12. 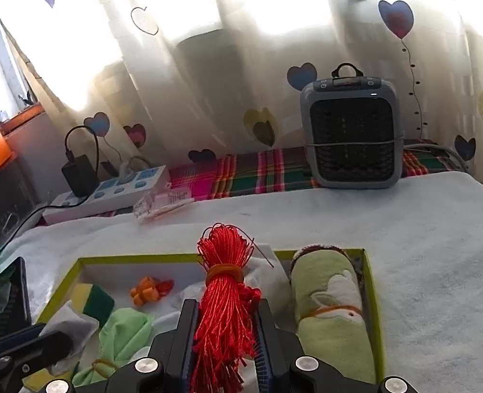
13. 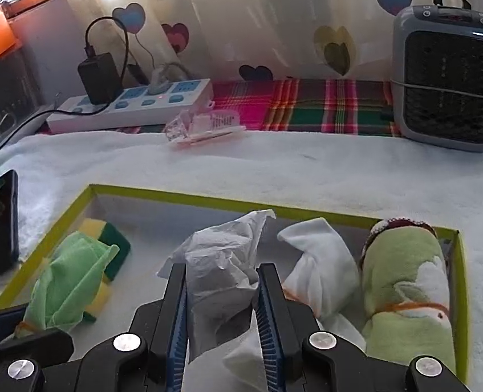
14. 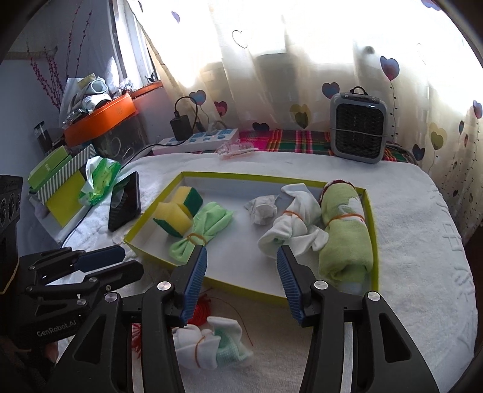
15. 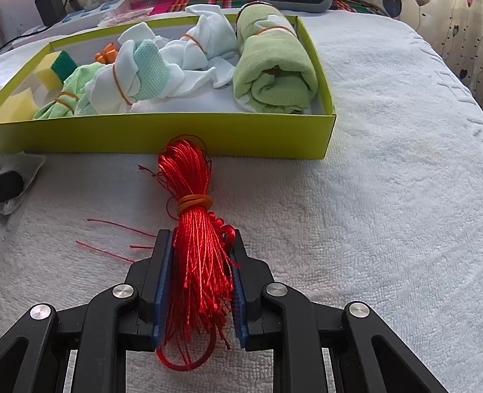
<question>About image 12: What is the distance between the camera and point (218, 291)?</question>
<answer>Point (218, 291) has a depth from the camera of 10.8 cm.</answer>
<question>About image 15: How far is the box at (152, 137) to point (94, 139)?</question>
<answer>Between the box at (152, 137) and point (94, 139), the distance is 4.0 cm.</answer>
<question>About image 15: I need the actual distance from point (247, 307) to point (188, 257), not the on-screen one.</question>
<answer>Point (247, 307) and point (188, 257) are 3.2 cm apart.</answer>
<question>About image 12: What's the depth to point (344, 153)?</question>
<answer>Point (344, 153) has a depth from the camera of 32.1 cm.</answer>
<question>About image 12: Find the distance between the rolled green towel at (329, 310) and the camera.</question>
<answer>The camera's distance to the rolled green towel at (329, 310) comes out to 15.7 cm.</answer>
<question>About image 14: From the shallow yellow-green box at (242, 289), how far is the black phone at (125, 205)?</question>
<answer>A string stretched from the shallow yellow-green box at (242, 289) to the black phone at (125, 205) would measure 27.1 cm.</answer>
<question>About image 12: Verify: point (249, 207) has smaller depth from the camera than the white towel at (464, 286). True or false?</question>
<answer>false</answer>
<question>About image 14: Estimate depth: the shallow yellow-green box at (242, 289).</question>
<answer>The camera sees the shallow yellow-green box at (242, 289) at a depth of 14.1 cm.</answer>
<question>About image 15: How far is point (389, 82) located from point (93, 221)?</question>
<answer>The real-world distance between point (389, 82) and point (93, 221) is approximately 25.7 cm.</answer>
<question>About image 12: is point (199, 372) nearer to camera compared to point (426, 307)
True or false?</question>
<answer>true</answer>
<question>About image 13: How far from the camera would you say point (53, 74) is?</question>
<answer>Point (53, 74) has a depth from the camera of 56.3 cm.</answer>
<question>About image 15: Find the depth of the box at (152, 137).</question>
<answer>The camera's distance to the box at (152, 137) comes out to 14.6 cm.</answer>
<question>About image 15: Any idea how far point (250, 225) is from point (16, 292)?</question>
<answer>Point (16, 292) lies at a distance from point (250, 225) of about 13.8 cm.</answer>
